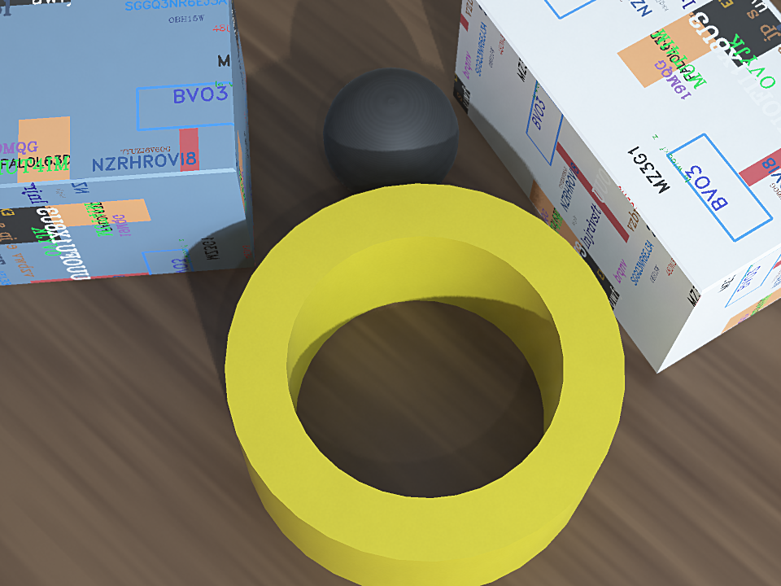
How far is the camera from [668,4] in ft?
1.33

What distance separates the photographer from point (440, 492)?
415 millimetres

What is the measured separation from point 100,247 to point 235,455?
75 millimetres

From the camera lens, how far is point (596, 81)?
1.295ft

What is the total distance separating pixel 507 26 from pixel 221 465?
0.15 metres

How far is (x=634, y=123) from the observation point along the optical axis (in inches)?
15.34

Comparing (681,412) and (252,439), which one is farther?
(681,412)

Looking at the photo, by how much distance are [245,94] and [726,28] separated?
0.15m

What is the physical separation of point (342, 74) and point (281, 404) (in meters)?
0.14

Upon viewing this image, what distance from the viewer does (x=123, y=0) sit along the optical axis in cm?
40.1

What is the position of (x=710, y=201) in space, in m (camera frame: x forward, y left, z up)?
(0.381, -0.088, 0.025)

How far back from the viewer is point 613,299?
430 mm

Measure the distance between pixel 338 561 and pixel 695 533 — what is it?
10.8 centimetres

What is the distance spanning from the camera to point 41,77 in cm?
39.1

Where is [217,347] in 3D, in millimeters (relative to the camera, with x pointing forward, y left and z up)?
(432, 54, -17)

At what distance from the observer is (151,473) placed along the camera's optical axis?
0.42 m

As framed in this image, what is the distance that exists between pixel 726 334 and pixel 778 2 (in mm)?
127

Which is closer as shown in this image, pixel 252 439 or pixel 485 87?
pixel 252 439

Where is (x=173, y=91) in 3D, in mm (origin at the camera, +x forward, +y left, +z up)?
(390, 61, 57)

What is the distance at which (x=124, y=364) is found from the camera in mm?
429

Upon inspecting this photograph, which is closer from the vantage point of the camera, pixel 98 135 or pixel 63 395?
pixel 98 135
